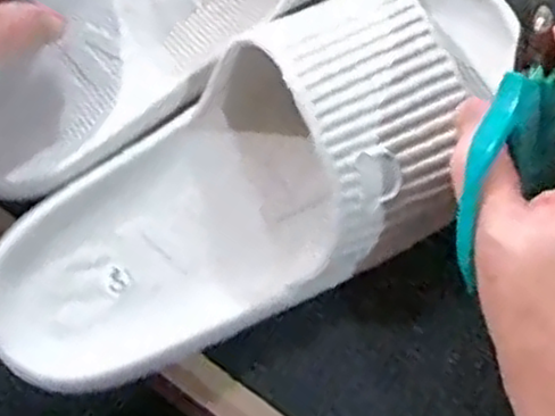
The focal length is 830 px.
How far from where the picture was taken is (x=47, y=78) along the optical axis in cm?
36.5

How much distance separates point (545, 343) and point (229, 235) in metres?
0.139

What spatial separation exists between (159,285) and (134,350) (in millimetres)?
28

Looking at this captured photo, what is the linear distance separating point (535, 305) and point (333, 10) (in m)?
0.141

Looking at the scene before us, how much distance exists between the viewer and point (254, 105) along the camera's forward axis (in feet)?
1.164

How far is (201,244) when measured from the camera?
0.356 metres

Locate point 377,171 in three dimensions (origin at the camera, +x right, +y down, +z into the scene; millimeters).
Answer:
(38, -14, 317)

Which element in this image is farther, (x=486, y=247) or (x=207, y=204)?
(x=207, y=204)

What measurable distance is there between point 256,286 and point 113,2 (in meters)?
0.141

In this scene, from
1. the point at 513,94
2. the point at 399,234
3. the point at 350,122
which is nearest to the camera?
the point at 513,94

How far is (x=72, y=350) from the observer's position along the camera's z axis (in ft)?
1.142

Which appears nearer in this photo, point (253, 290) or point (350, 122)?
point (350, 122)

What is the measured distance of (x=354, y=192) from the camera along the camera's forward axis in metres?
0.314

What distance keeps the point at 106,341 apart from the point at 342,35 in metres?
0.157

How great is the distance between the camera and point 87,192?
0.355 metres

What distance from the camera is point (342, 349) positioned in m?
0.366

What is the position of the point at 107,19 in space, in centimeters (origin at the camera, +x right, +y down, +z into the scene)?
(-7.5, -8.3, 36.4)

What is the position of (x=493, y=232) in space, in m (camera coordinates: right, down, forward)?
(0.075, 0.008, 0.286)

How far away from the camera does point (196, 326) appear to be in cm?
35.1

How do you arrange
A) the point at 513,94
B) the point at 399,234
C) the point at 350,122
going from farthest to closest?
the point at 399,234 → the point at 350,122 → the point at 513,94

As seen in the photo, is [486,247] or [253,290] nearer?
[486,247]

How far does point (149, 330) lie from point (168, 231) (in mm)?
41

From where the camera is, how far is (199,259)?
356mm
